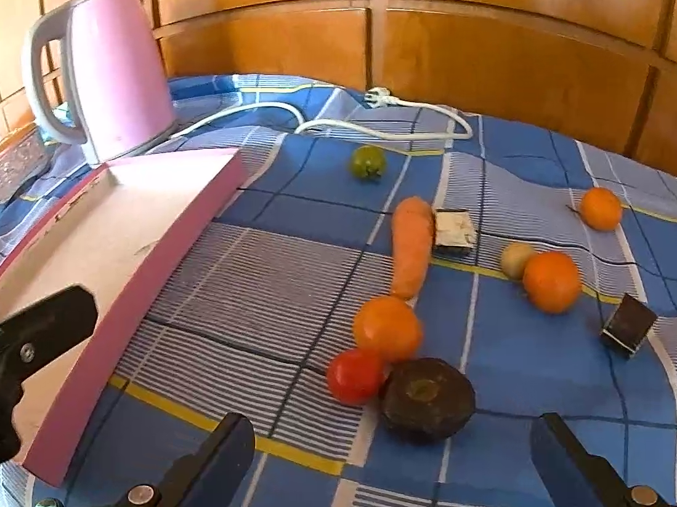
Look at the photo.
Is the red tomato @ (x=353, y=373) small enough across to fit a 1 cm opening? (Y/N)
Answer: N
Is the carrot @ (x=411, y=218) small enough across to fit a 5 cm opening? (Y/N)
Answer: Y
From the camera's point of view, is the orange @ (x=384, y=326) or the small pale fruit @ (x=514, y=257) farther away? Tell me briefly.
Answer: The small pale fruit, I'd say.
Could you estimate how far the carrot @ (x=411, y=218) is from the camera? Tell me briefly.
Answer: The camera is 25.5 cm from the carrot @ (x=411, y=218).
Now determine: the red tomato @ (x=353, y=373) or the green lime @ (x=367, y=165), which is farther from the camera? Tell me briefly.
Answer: The more distant is the green lime.
